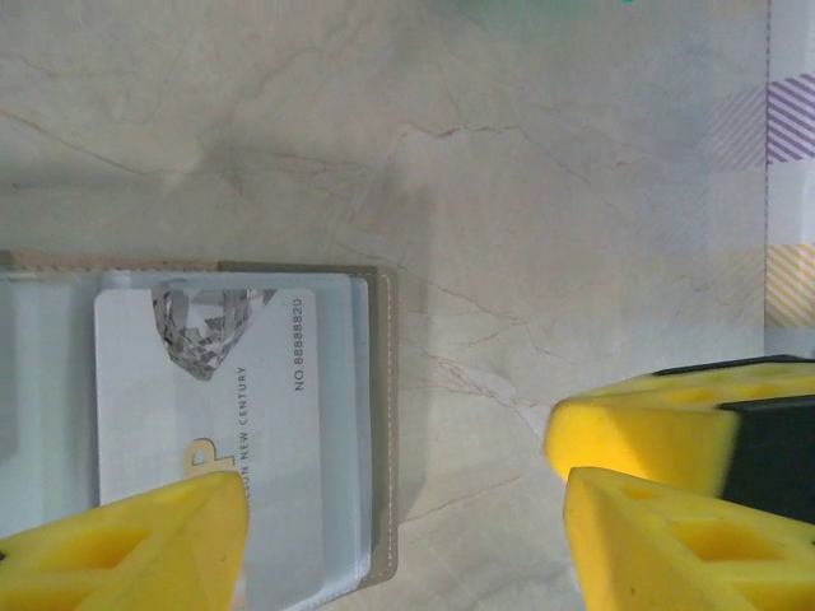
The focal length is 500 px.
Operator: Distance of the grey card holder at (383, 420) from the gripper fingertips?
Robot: Approximately 0.079 metres.
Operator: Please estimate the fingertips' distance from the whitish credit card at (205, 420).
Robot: Approximately 0.057 metres.
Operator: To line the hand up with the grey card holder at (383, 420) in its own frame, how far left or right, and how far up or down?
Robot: 0.006 metres to the left, 0.038 metres down.
